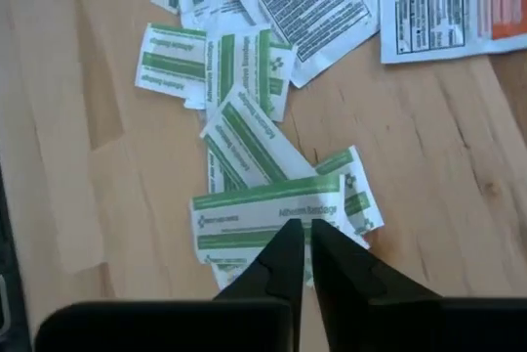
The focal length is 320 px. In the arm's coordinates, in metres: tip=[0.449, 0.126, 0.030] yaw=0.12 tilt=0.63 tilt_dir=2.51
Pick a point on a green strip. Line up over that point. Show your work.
Green strip: pixel (316, 185)
Spot straight below the gripper: (335, 222)
Gap right in the picture ≈ -0.007 m
Gap up in the picture ≈ 0.016 m
Picture right, in the arm's axes = (cos(yaw), sin(yaw)) = (cos(0.12), sin(0.12)) = (0.993, 0.120)
Picture up, in the arm's axes = (-sin(yaw), cos(yaw)) = (-0.120, 0.993)
Move = gap right * picture right + gap up * picture up = -0.007 * (0.993, 0.120) + 0.016 * (-0.120, 0.993) = (-0.009, 0.015) m
Target = tip + move = (0.449, 0.126) + (-0.009, 0.015) = (0.440, 0.141) m
Length of the move = sqrt((-0.009)^2 + 0.015^2) = 0.017 m
Lined up before moving (within 0.02 m)? 0.017 < 0.02, so yes
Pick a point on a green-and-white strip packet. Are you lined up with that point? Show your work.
Green-and-white strip packet: pixel (343, 164)
Spot straight below the gripper: (335, 222)
Gap right in the picture ≈ 0.004 m
Gap up in the picture ≈ 0.025 m
Picture right, in the arm's axes = (cos(yaw), sin(yaw)) = (cos(0.12), sin(0.12)) = (0.993, 0.120)
Picture up, in the arm's axes = (-sin(yaw), cos(yaw)) = (-0.120, 0.993)
Move = gap right * picture right + gap up * picture up = 0.004 * (0.993, 0.120) + 0.025 * (-0.120, 0.993) = (0.001, 0.025) m
Target = tip + move = (0.449, 0.126) + (0.001, 0.025) = (0.450, 0.151) m
Length of the move = sqrt(0.001^2 + 0.025^2) = 0.025 m
Lined up (within 0.02 m)? 0.025 >= 0.02, so no
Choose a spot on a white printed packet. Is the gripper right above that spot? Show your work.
White printed packet: pixel (435, 29)
Spot straight below the gripper: (335, 222)
Gap right in the picture ≈ 0.040 m
Gap up in the picture ≈ 0.075 m
Picture right, in the arm's axes = (cos(yaw), sin(yaw)) = (cos(0.12), sin(0.12)) = (0.993, 0.120)
Picture up, in the arm's axes = (-sin(yaw), cos(yaw)) = (-0.120, 0.993)
Move = gap right * picture right + gap up * picture up = 0.040 * (0.993, 0.120) + 0.075 * (-0.120, 0.993) = (0.031, 0.079) m
Target = tip + move = (0.449, 0.126) + (0.031, 0.079) = (0.480, 0.205) m
Length of the move = sqrt(0.031^2 + 0.079^2) = 0.085 m
Lined up (within 0.02 m)? 0.085 >= 0.02, so no
